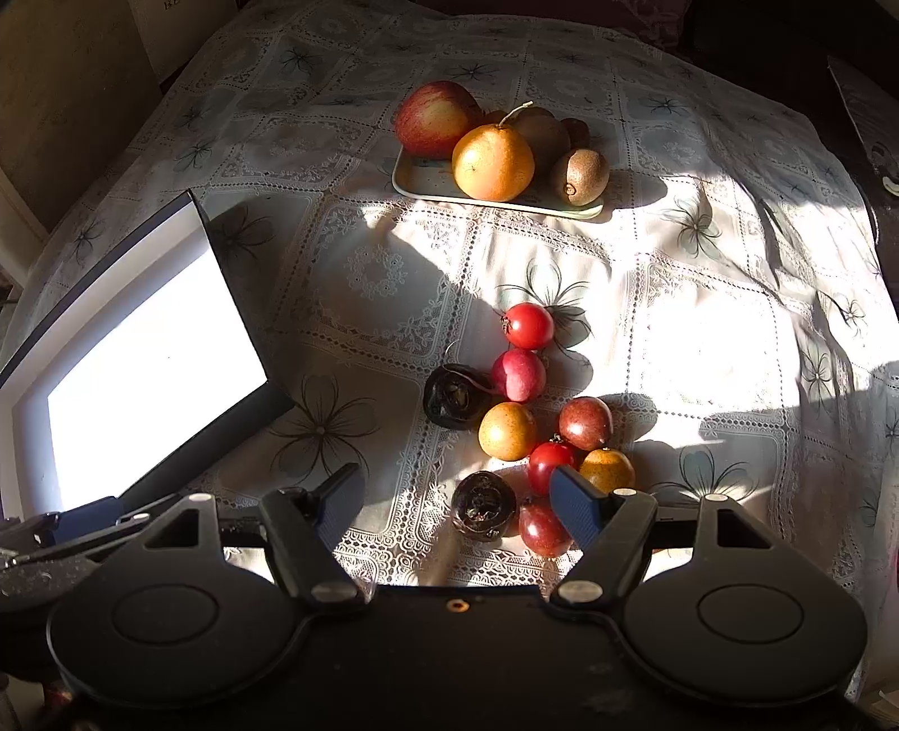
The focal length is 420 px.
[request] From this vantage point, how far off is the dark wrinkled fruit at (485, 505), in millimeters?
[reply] about 232mm
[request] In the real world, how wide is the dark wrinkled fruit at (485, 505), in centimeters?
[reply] about 3.8cm
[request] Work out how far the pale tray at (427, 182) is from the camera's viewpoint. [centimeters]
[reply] about 34.0cm
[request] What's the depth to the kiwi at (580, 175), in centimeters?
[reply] about 30.2cm
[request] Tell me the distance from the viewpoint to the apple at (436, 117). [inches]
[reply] about 11.7in
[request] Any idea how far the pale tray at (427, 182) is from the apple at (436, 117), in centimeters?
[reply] about 6.0cm
